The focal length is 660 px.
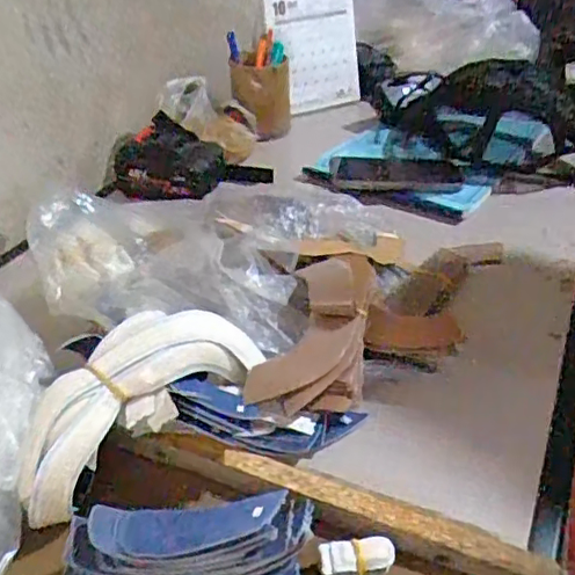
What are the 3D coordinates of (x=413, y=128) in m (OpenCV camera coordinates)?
(0.178, -0.226, 0.936)

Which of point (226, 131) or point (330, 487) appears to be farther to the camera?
point (226, 131)

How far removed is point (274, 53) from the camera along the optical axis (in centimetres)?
90.9

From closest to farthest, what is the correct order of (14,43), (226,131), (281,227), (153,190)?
1. (281,227)
2. (14,43)
3. (153,190)
4. (226,131)

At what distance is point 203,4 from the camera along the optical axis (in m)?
0.844

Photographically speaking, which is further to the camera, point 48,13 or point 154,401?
point 48,13

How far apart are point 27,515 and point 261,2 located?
2.345ft

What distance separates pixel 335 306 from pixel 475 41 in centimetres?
73.6

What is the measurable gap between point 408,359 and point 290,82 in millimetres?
578

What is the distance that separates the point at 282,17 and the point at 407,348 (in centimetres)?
60.8

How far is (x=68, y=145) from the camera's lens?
2.533 feet

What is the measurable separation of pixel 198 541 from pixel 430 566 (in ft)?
0.450

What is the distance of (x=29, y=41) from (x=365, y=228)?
409 mm

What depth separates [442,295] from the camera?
0.597 metres

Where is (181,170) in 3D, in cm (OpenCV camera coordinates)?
(-11.9, -13.1, 74.2)

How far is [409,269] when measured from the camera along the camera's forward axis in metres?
0.627

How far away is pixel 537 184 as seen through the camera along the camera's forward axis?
789mm

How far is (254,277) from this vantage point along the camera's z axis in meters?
0.485

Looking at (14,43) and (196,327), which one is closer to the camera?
(196,327)

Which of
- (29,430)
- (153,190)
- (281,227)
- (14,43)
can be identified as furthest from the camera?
(153,190)

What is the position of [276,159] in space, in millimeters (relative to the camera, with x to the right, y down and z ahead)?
(-15, -170, 874)

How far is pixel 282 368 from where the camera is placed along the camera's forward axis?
1.540 feet

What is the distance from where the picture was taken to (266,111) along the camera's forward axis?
91.4 cm
